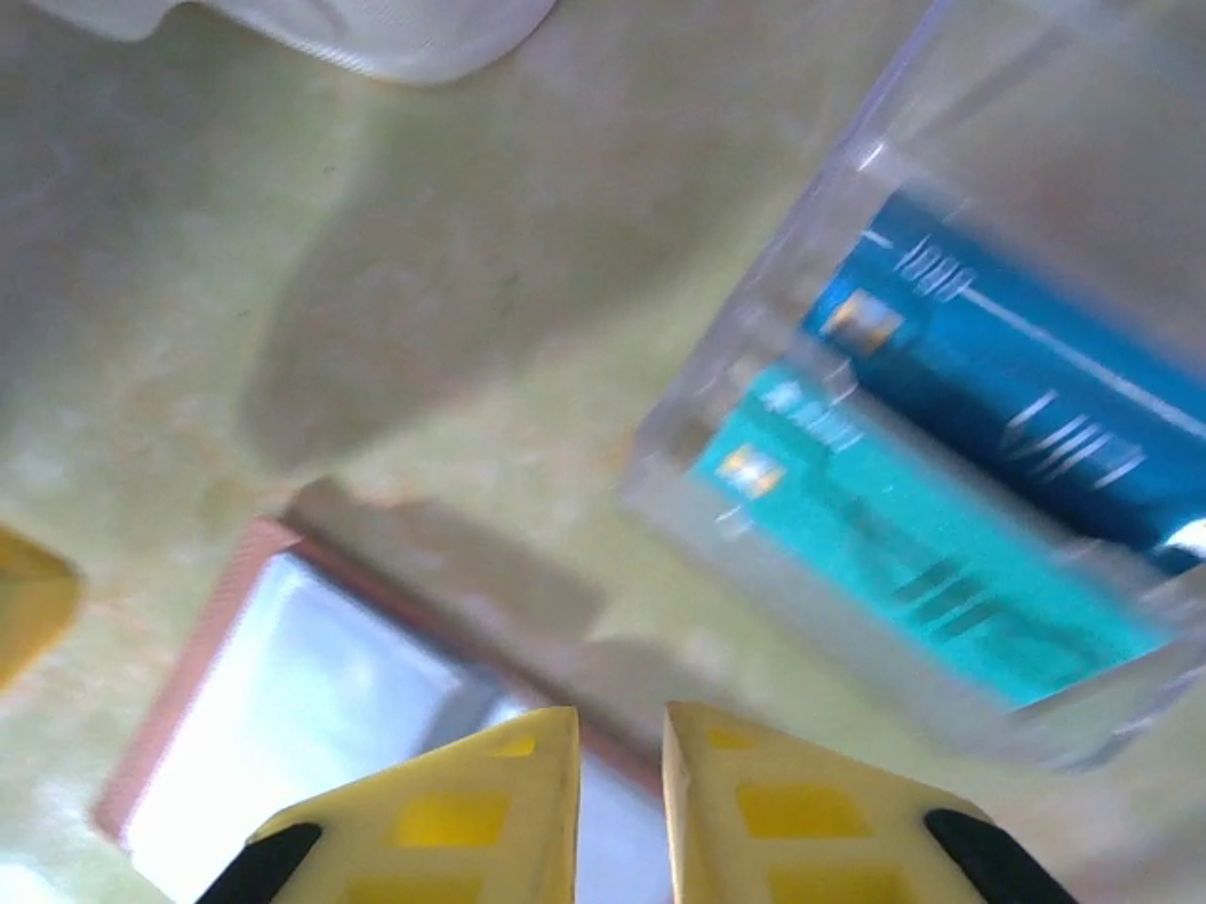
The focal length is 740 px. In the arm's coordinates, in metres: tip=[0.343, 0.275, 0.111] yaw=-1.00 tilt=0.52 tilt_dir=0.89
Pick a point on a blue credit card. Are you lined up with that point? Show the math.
Blue credit card: at (1003, 362)
Where the gripper would land: (685, 617)
Error right in the image ≈ 0.062 m
Error up in the image ≈ 0.053 m
Image right, in the arm's axes = (cos(yaw), sin(yaw)) = (cos(-1.00), sin(-1.00)) = (0.540, -0.841)
Image up, in the arm's axes = (-sin(yaw), cos(yaw)) = (0.841, 0.540)
Move = error right × image right + error up × image up = 0.062 × (0.540, -0.841) + 0.053 × (0.841, 0.540) = (0.078, -0.024) m
Target = tip + move = (0.343, 0.275) + (0.078, -0.024) = (0.421, 0.251) m
Distance to move = √(0.078² + (-0.024)²) = 0.082 m
Lined up (within 0.02 m)? 0.082 ≥ 0.02, so no
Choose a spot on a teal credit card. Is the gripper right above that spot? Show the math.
Teal credit card: at (918, 550)
Where the gripper would land: (685, 617)
Error right in the image ≈ 0.050 m
Error up in the image ≈ 0.018 m
Image right, in the arm's axes = (cos(yaw), sin(yaw)) = (cos(-1.00), sin(-1.00)) = (0.540, -0.841)
Image up, in the arm's axes = (-sin(yaw), cos(yaw)) = (0.841, 0.540)
Move = error right × image right + error up × image up = 0.050 × (0.540, -0.841) + 0.018 × (0.841, 0.540) = (0.042, -0.032) m
Target = tip + move = (0.343, 0.275) + (0.042, -0.032) = (0.385, 0.243) m
Distance to move = √(0.042² + (-0.032)²) = 0.053 m
Lined up (within 0.02 m)? 0.053 ≥ 0.02, so no
